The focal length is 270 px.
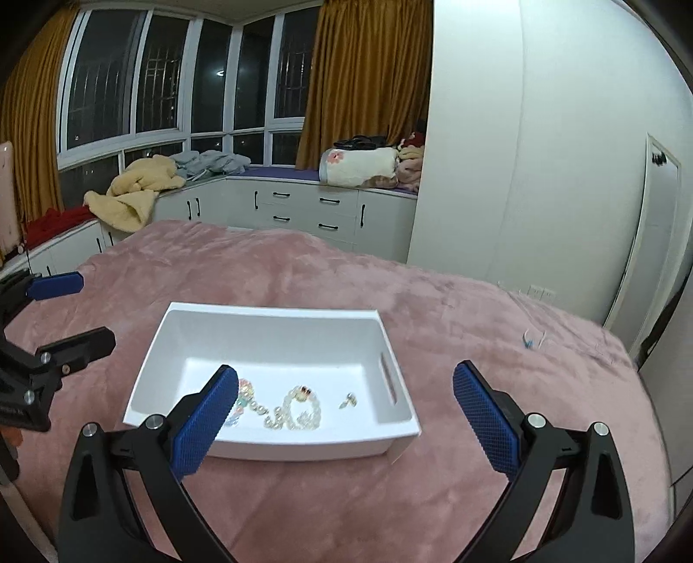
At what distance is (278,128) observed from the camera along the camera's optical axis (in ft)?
6.639

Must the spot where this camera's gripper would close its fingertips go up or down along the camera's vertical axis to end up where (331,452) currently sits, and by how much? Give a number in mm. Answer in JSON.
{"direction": "down", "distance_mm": 139}

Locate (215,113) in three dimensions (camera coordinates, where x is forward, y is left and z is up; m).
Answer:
(1.999, 1.310, 1.749)

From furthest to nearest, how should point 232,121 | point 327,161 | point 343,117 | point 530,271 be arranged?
1. point 232,121
2. point 343,117
3. point 327,161
4. point 530,271

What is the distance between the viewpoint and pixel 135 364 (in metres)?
0.288

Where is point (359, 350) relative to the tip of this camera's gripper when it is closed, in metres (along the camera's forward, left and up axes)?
(0.256, -0.018, -0.055)

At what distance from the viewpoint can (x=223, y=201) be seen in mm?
1805

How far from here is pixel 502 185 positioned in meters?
0.910

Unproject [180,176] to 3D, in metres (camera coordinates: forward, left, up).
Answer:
(1.529, 1.197, 0.807)

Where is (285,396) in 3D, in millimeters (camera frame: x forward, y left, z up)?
(336, 83, -149)

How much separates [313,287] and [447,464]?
414 mm

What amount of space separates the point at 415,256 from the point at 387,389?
3.152 ft

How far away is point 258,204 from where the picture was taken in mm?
1748

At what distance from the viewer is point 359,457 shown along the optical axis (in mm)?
276

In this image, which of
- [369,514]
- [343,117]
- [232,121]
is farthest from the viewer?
[232,121]

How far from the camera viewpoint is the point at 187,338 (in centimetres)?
32.3

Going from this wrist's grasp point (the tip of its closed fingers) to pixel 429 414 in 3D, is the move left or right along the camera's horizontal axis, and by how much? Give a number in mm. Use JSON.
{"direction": "right", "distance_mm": 116}

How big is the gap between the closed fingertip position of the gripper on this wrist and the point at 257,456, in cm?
20.7

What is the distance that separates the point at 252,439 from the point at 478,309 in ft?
1.646

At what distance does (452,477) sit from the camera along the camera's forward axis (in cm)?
24.5

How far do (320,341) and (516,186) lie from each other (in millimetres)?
1043

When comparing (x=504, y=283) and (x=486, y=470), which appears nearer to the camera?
(x=486, y=470)

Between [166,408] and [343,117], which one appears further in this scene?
[343,117]

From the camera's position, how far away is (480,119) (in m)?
0.804

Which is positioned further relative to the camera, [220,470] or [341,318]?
[341,318]

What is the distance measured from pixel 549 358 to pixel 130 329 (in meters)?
0.771

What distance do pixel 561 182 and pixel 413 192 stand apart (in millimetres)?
816
